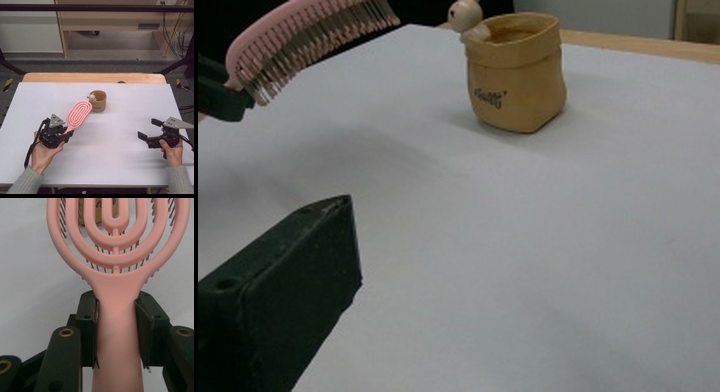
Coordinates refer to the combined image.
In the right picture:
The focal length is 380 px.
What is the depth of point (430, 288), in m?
0.20
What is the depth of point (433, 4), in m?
1.56
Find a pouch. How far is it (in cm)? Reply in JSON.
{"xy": [517, 70], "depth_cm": 27.9}
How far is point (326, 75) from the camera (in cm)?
53.2
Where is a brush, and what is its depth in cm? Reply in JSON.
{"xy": [308, 34], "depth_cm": 25.3}
